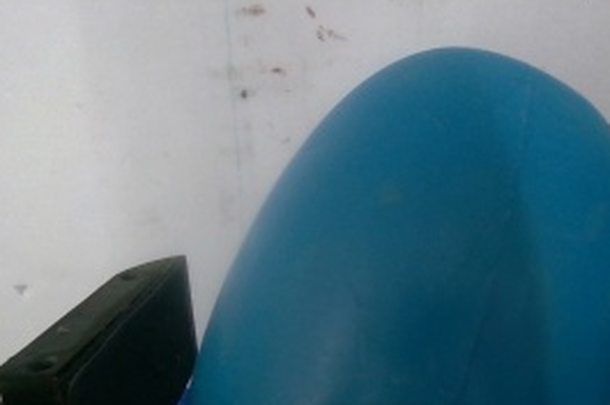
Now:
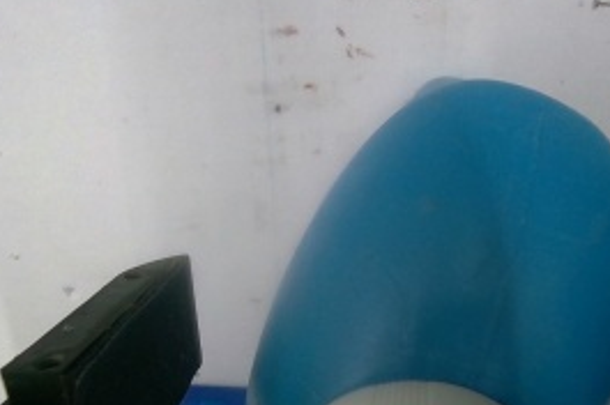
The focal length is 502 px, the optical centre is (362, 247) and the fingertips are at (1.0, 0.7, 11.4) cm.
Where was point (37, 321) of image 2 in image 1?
out of view
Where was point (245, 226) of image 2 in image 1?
[210, 220]
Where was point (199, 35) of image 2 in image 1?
[158, 14]
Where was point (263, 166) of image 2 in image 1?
[229, 156]
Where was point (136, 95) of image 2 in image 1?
[91, 78]
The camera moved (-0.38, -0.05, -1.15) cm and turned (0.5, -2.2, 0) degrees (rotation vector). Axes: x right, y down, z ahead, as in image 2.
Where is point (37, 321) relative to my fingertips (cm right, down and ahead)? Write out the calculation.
Match in image 1: out of view, so can't triangulate
Depth: about 26.3 cm
Right of the camera: about -17.2 cm
Down from the camera: about 3.9 cm
From the fingertips = (right, down, depth) - fingertips = (-17.2, 3.9, 26.3) - (1.0, 0.7, 11.4) = (-18.2, 3.2, 14.9) cm
Would the fingertips close on that exact spot? no
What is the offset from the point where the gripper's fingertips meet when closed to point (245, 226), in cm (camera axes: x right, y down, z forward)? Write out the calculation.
Match in image 1: (210, 220)
Lens distortion: small
With the camera's turn undone = (210, 220) rotated by (-0.5, 2.2, 0) degrees = (231, 225)
Parallax in x = 231 - 245 = -14 px
Pixels from centre = 231 - 362 = -131 px
Depth = (focal length * move right - pixels from centre * move ahead) / parallax = (502 * (-0.38) - (-131) * (-1.15)) / (-14) = (-190.76 - 150.65) / (-14) = -341.41 / (-14) = 24.4 cm
Right of the camera = (x - centre x) * depth / focal length = (245 - 362) * 24.4 / 502 = -5.7 cm
Down from the camera = (y - centre y) * depth / focal length = (226 - 247) * 24.4 / 502 = -1.0 cm
From the fingertips = (right, down, depth) - fingertips = (-5.7, -1.0, 24.4) - (1.0, 0.7, 11.4) = (-6.7, -1.7, 13.0) cm
Would the fingertips close on that exact spot? no
